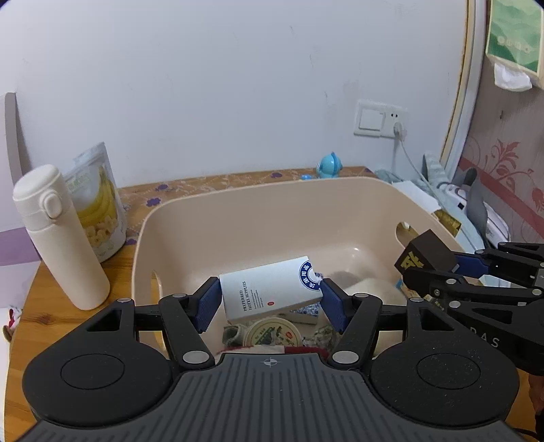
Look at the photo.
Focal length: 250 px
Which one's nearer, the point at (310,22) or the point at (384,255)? the point at (384,255)
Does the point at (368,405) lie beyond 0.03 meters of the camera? yep
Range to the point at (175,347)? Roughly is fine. 0.06 meters
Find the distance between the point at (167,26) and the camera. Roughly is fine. 0.33 meters
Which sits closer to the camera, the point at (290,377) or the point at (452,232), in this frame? the point at (290,377)
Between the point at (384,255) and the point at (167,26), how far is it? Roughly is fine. 0.53 meters
